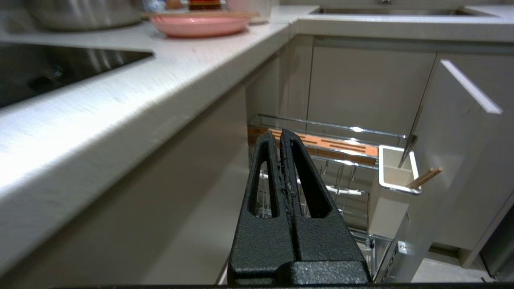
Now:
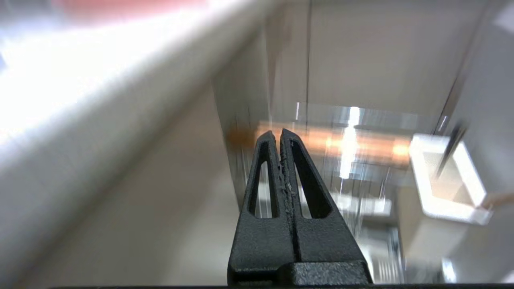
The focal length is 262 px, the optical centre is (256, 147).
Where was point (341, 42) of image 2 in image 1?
[335, 71]
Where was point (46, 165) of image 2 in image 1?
[194, 98]
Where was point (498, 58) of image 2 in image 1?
[448, 91]
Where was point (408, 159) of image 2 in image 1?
[376, 157]
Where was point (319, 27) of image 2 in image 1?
[319, 59]
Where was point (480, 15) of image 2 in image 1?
[433, 61]
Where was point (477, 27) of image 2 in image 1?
[431, 68]
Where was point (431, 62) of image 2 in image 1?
[401, 90]
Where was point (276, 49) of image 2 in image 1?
[286, 72]
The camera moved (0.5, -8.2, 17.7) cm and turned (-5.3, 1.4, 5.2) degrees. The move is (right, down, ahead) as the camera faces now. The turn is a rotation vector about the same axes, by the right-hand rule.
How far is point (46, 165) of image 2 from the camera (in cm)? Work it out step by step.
In image 1: (194, 98)
Lens distortion: small
With the camera's turn undone = (194, 98) rotated by (5.3, -1.4, -5.2) degrees = (180, 78)
Shift in x = 180 - 46 = 134 px
Pixels from centre = 180 - 256 = -76 px
Depth = (focal length * move right - pixels from centre * move ahead) / shift = (262 * 0.5 - (-76) * 17.7) / 134 = (131 - (-1345.2)) / 134 = 1476.2 / 134 = 11.0 cm
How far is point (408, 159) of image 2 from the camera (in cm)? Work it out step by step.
In image 1: (376, 157)
Lens distortion: small
With the camera's turn undone = (376, 157) rotated by (5.3, -1.4, -5.2) degrees = (368, 122)
Shift in x = 368 - 408 = -40 px
Pixels from centre = 368 - 256 = 112 px
Depth = (focal length * move right - pixels from centre * move ahead) / shift = (262 * 0.5 - 112 * 17.7) / (-40) = (131 - 1982.4) / (-40) = -1851.4 / (-40) = 46.3 cm
